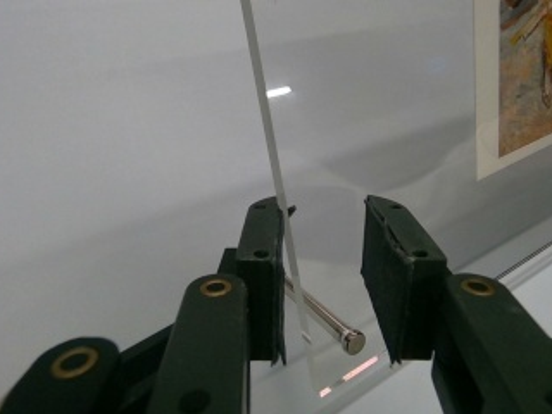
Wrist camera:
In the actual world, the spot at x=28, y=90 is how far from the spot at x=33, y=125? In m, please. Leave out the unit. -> 0.031
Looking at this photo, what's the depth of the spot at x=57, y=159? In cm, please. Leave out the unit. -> 19.3
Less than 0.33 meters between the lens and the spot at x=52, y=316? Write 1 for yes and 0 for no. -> 1
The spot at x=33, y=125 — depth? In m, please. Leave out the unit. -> 0.205
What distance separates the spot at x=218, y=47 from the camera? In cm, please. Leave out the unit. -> 28.1
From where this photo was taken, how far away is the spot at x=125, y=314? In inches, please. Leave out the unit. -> 5.9
